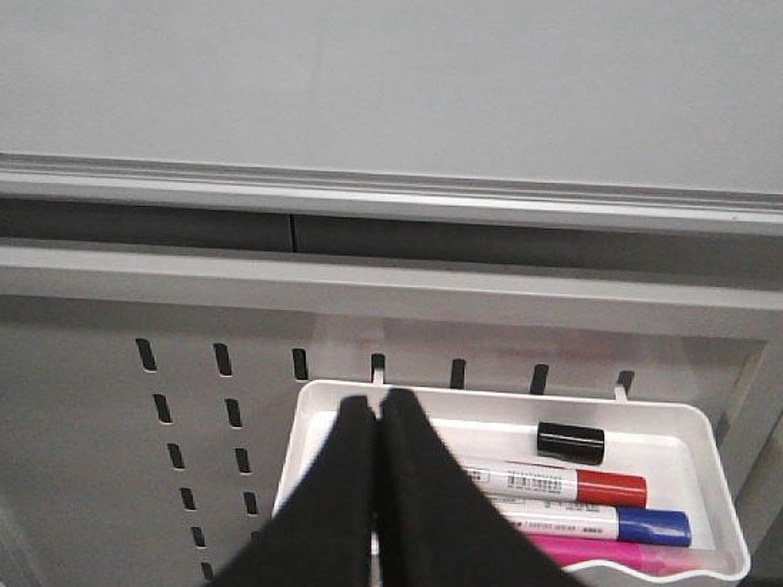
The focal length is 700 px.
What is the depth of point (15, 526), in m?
0.470
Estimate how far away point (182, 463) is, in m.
0.420
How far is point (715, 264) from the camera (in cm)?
29.8
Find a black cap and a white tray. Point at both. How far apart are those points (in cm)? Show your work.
Black cap: pixel (572, 440), depth ≈ 34.6 cm
White tray: pixel (490, 399), depth ≈ 35.8 cm
Difference across the image ≈ 4.2 cm
Depth difference = 35.8 - 34.6 = 1.2 cm
Straight-line distance = sqrt(difference across the image^2 + depth difference^2) = sqrt(4.2^2 + 1.2^2) = 4.4 cm
